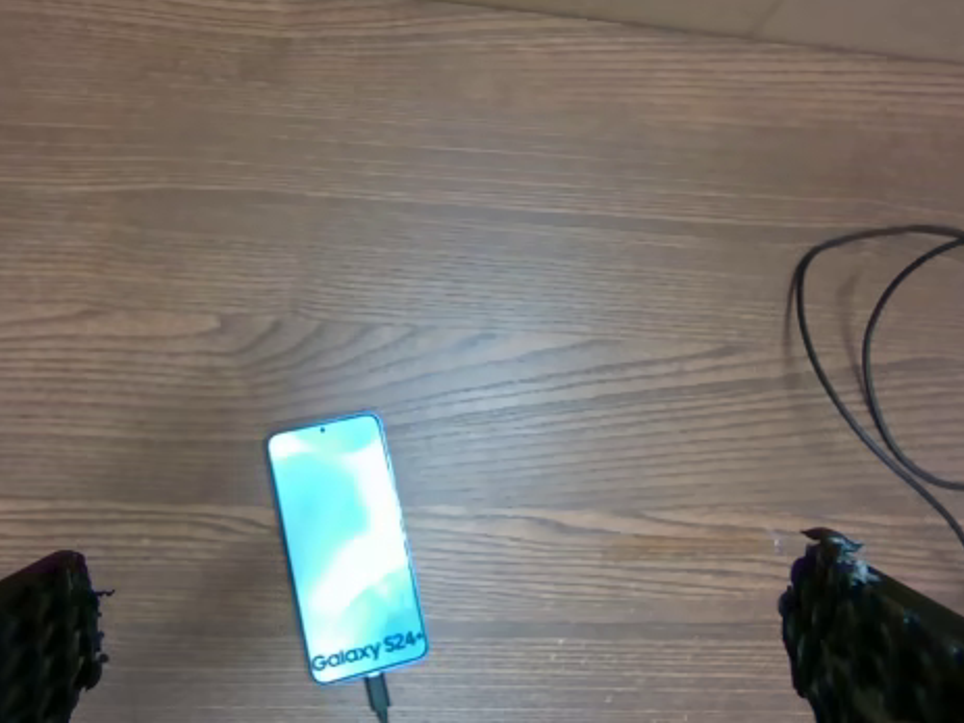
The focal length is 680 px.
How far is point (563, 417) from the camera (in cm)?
47.0
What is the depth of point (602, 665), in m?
0.444
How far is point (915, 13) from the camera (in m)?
0.515
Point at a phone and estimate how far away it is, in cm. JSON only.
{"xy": [334, 490], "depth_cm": 43.2}
